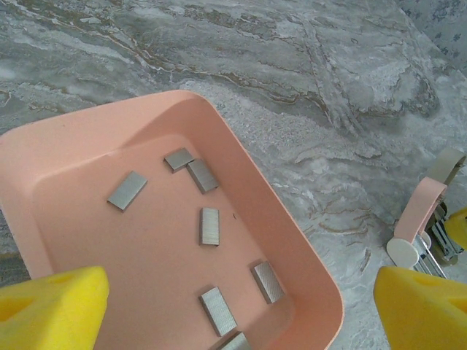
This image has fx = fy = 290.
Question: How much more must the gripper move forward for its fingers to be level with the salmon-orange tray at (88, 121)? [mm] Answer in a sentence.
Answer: Counting only the direction the gripper points, the salmon-orange tray at (88, 121) is ahead of the jaw tips by 96 mm.

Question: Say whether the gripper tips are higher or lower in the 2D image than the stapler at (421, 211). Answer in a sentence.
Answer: In the 2D image, the gripper tips appear lower than the stapler at (421, 211).

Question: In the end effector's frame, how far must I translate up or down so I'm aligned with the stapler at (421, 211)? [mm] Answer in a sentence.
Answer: The up/down offset of the stapler at (421, 211) from the tool axis, in the tool frame, is 49 mm down.

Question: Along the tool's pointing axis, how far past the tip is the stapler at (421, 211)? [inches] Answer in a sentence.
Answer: The fingertips would draw even with the stapler at (421, 211) after a forward move of 4.7 in.

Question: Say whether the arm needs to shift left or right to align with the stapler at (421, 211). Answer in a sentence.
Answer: With respect to the fingers, the stapler at (421, 211) is located on the right.

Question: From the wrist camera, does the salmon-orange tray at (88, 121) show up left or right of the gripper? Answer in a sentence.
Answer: To grasp the salmon-orange tray at (88, 121), the jaws have to slide left.

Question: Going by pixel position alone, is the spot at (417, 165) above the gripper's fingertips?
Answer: Yes.

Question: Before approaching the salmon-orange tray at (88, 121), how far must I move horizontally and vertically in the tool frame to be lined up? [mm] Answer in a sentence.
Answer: The in-plane displacement from the gripper axis to the salmon-orange tray at (88, 121) amounts to 90 mm left and 28 mm up.

